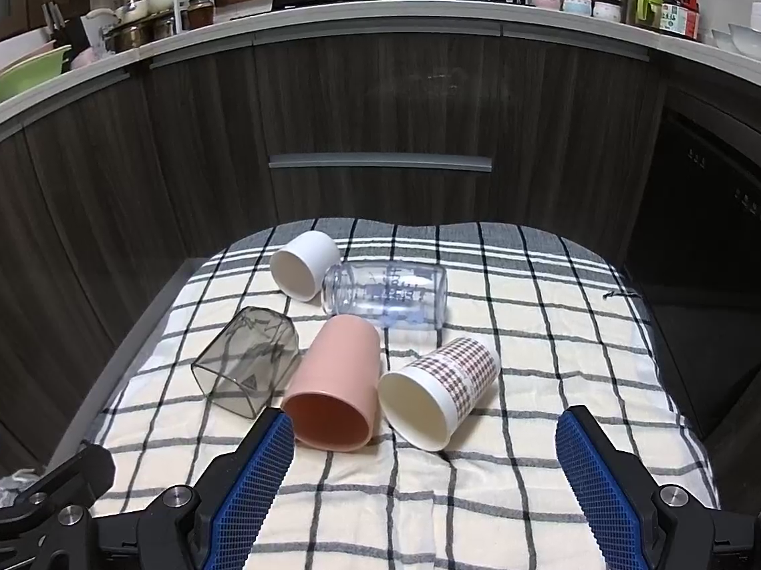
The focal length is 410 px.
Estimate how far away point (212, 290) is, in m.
0.48
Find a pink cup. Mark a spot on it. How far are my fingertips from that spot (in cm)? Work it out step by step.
Where the fingertips would meet: at (427, 417), depth ~ 12.9 cm
Pink cup: at (333, 380), depth ~ 29.5 cm
Forward = object depth - fingertip depth = 29.5 - 12.9 = 16.6 cm
Right of the fingertips ~ -6.8 cm
Down from the fingertips ~ 2.0 cm
Straight-line distance = sqrt(forward**2 + right**2 + down**2) = sqrt(16.6**2 + (-6.8)**2 + 2.0**2) = 18.0 cm
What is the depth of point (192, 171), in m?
1.03
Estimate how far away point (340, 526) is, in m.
0.27
